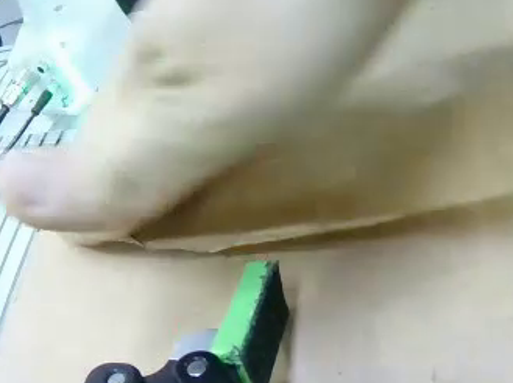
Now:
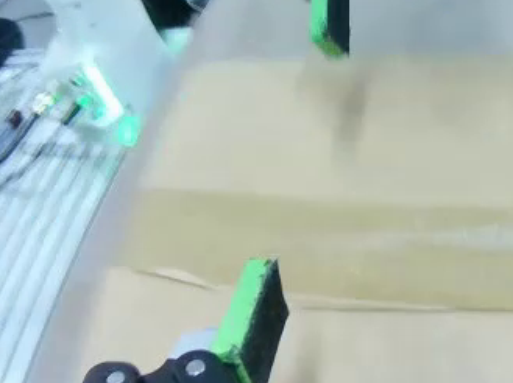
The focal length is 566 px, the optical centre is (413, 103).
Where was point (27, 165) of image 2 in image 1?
[0, 159]
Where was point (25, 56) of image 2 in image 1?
out of view
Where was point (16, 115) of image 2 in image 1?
out of view
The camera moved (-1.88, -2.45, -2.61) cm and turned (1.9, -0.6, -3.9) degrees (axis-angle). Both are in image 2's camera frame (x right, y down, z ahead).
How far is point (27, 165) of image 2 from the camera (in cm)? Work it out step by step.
Match in image 1: (0, 159)
Lens distortion: too large to triangulate
Depth by eye ≈ 60.2 cm
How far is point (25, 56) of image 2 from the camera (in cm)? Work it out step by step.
Match in image 1: out of view, so can't triangulate
Depth by eye ≈ 79.3 cm
